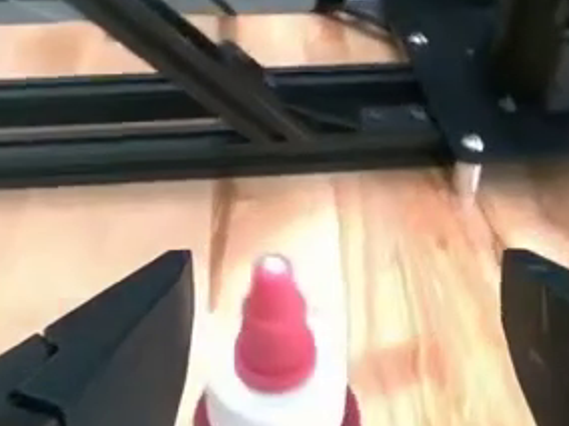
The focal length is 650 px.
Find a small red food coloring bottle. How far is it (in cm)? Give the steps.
Location: (275, 415)
Endpoints: (205, 392), (349, 386)
Span in pixels = sqrt((349 - 205)^2 + (392 - 386)^2) = 144 px
True span: about 2.7 cm
Depth = focal length * true span / span in pixels = 650 * 2.7 / 144 = 12.2 cm
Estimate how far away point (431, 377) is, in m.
0.23
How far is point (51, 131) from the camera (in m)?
0.31
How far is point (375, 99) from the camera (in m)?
0.34
